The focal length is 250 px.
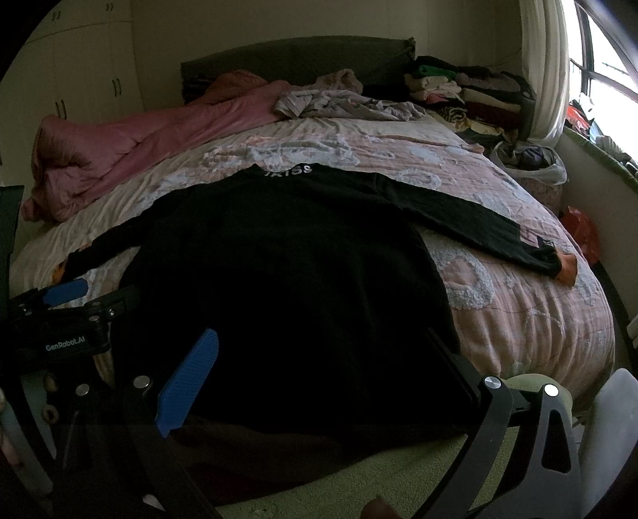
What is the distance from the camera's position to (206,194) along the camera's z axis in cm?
41.1

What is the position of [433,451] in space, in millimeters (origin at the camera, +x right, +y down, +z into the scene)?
(91, 148, 132)

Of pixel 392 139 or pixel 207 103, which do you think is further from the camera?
pixel 207 103

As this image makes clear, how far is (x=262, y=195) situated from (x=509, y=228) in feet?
1.396

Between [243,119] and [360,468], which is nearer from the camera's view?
[360,468]

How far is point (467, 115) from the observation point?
1236mm

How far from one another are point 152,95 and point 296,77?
170.5cm

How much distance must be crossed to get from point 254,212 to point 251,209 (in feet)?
0.034

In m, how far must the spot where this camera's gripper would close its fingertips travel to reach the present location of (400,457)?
0.130

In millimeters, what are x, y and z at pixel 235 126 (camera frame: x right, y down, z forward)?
(-346, -577, 888)

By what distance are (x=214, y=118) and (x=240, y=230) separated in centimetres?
87.8

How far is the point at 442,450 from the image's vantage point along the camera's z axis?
0.130 m

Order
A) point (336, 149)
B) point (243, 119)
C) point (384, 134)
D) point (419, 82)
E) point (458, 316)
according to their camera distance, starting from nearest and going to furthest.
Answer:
point (458, 316)
point (336, 149)
point (384, 134)
point (243, 119)
point (419, 82)

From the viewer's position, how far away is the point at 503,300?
227 millimetres

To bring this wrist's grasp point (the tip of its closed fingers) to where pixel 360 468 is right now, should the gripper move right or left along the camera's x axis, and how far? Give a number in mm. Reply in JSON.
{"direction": "right", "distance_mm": 32}

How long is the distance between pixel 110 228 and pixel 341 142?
63.3 centimetres

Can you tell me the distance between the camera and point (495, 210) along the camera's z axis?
1.171 feet

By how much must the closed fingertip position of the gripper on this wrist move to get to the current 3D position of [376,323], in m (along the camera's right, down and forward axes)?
(0.055, 0.022, 0.094)

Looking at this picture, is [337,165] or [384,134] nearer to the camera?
[337,165]

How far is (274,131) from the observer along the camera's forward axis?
829mm

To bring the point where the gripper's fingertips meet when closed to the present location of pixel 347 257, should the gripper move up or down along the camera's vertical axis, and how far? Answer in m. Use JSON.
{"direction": "up", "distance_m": 0.042}

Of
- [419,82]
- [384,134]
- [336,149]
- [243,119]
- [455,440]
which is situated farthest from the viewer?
[419,82]

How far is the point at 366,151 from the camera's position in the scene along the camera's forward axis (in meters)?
0.584

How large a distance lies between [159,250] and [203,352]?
0.917ft

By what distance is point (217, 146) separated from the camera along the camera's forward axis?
2.321 ft

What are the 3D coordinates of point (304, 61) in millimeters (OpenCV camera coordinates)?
(-100, -1640, 1511)

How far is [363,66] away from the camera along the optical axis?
150.6 centimetres
